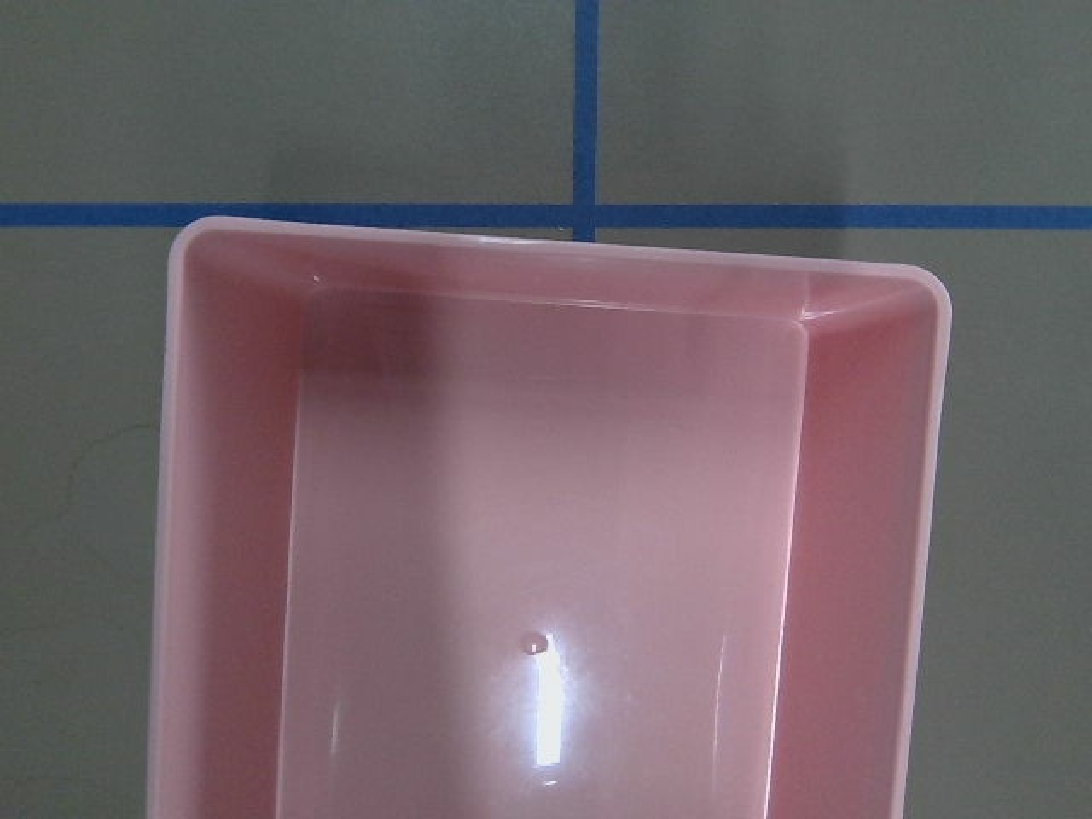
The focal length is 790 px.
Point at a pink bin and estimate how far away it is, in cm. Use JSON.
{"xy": [543, 529], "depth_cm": 35.2}
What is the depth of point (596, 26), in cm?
34.2
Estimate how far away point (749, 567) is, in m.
0.354
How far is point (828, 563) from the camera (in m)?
0.316
